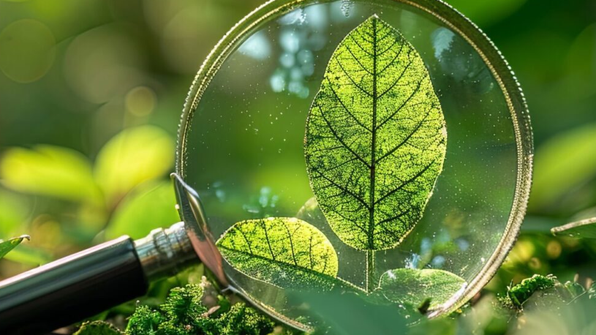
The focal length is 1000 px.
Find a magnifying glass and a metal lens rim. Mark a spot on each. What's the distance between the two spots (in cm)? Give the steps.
Magnifying glass: at (289, 182), depth ≈ 22.6 cm
Metal lens rim: at (437, 15), depth ≈ 21.9 cm
Offset across the image ≈ 4.9 cm
Depth offset = 22.6 − 21.9 = 0.7 cm
Distance = √(offset across the image² + depth offset²) = √(4.9² + 0.7²) = 4.9 cm
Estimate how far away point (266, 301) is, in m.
0.212
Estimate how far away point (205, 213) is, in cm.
22.2
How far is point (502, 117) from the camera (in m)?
0.221
